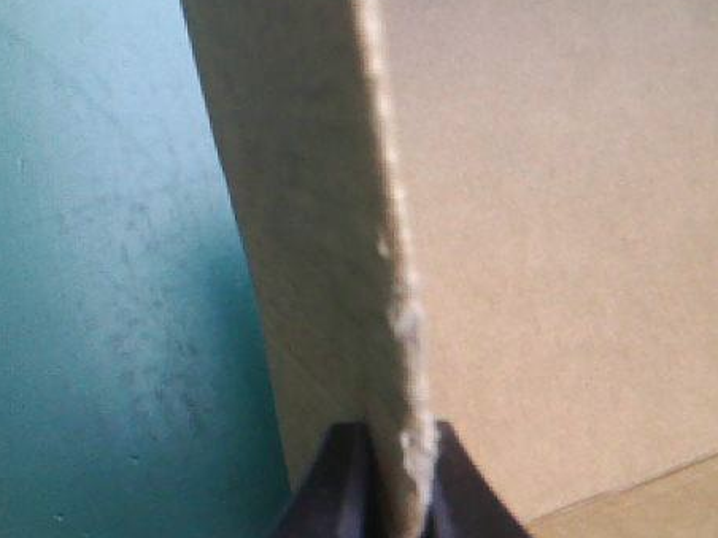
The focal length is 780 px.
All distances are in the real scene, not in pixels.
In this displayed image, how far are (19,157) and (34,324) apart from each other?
60 mm

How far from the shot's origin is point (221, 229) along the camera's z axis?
0.299m

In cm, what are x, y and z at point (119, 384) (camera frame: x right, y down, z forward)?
(-8.4, 4.1, 28.1)

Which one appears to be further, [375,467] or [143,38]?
[143,38]

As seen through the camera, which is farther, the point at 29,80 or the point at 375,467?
the point at 29,80

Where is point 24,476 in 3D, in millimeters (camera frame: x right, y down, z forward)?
(-112, 70, 269)

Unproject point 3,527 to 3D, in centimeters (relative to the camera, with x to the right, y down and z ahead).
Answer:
(-11.6, 8.5, 26.4)

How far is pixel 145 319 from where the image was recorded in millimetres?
287

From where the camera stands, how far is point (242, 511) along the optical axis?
0.283 m

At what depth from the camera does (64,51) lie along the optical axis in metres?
0.295

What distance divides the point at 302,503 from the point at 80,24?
10.10 inches

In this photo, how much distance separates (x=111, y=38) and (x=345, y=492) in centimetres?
25.2

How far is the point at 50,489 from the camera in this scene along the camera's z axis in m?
0.270

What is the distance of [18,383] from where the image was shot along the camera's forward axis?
0.273 meters

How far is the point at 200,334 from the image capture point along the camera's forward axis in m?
0.290

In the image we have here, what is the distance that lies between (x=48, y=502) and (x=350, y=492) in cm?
21.0

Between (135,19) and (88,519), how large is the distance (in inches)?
7.20

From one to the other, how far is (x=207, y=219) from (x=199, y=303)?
0.105ft

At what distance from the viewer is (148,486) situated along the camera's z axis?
10.92 inches

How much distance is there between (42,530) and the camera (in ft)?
0.876
